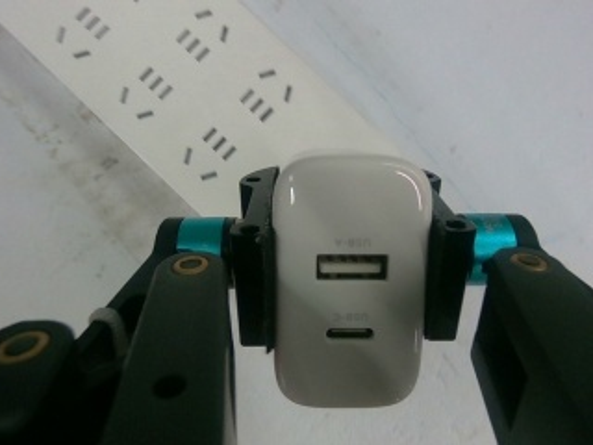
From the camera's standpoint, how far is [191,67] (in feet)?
0.620

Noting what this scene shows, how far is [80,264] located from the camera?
216mm

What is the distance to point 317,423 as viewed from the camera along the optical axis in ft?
0.707

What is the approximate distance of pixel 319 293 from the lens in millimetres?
95

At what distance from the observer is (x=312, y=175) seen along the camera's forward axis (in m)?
0.091

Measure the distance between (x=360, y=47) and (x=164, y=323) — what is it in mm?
201

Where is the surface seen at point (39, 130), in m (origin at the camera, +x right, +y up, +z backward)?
(-0.138, 0.049, -0.218)

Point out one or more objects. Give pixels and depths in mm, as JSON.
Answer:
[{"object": "charger", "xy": [351, 279], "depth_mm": 94}]

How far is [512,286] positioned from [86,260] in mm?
210

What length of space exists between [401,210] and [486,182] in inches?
5.99

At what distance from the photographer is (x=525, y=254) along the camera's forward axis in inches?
3.12

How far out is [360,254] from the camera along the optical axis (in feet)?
0.304

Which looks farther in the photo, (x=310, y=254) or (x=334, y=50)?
(x=334, y=50)

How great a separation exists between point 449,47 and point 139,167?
181mm

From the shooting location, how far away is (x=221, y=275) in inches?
2.99

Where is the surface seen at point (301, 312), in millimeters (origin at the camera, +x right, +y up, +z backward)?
(1, -21, -96)

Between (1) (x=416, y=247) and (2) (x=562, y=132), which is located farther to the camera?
(2) (x=562, y=132)

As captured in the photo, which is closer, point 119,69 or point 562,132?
point 119,69
